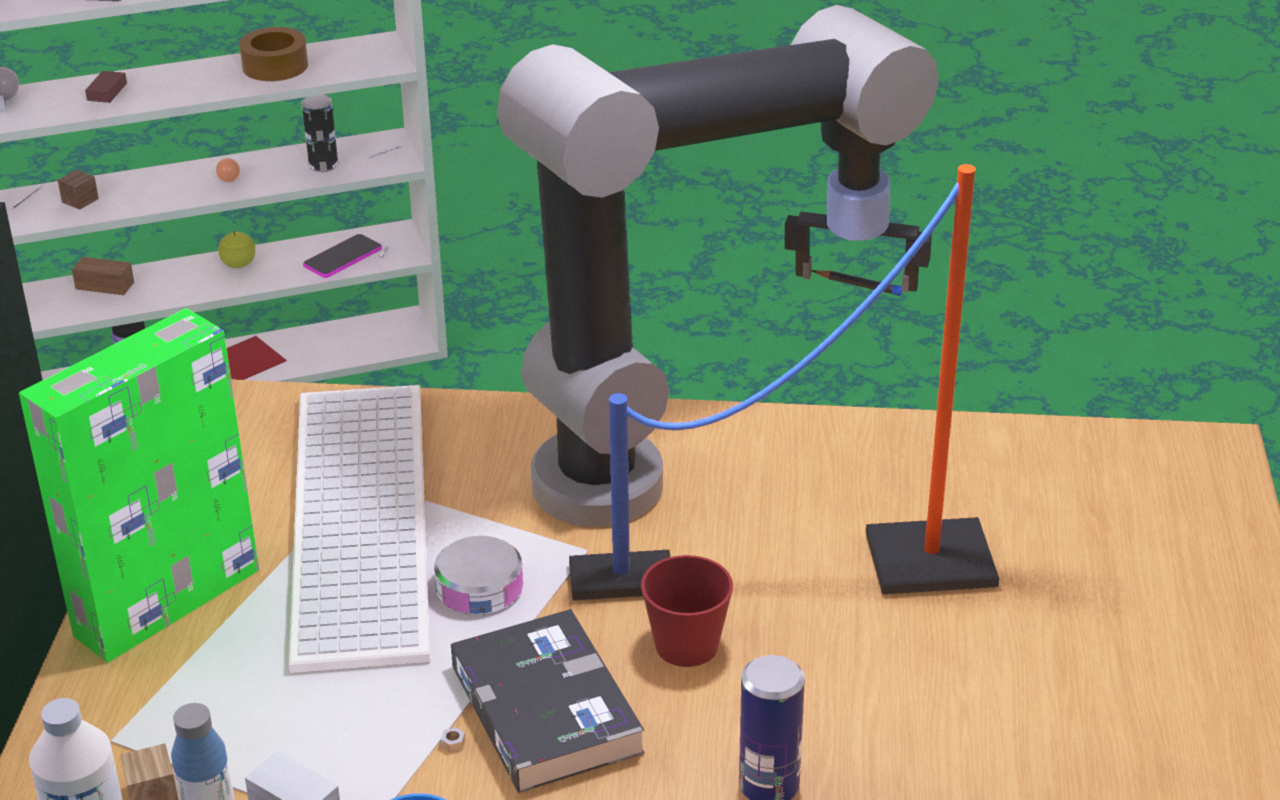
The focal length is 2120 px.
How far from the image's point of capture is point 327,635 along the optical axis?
78.03 inches

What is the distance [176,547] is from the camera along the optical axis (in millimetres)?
1988

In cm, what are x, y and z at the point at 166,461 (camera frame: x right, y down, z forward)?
(-43.2, 5.6, 193.4)

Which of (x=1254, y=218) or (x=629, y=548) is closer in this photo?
(x=629, y=548)

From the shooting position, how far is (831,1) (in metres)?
5.316

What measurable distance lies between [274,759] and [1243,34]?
3.966m

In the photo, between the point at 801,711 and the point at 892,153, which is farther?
the point at 892,153

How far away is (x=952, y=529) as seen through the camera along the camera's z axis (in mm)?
2103

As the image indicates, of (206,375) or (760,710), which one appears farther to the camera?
(206,375)

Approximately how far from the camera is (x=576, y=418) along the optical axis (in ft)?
6.747

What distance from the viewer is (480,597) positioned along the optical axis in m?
2.011

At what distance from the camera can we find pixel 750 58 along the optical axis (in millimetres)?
2000

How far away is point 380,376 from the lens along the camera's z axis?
13.133ft

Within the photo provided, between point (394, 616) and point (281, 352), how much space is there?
2.110 metres

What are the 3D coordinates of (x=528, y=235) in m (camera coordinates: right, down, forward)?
(-0.232, -0.343, 4.414)

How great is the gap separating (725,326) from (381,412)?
1919 mm

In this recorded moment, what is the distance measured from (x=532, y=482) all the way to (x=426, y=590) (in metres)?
0.187

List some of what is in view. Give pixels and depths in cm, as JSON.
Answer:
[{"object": "book", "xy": [546, 700], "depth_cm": 189.1}, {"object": "can", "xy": [771, 728], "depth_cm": 176.9}]
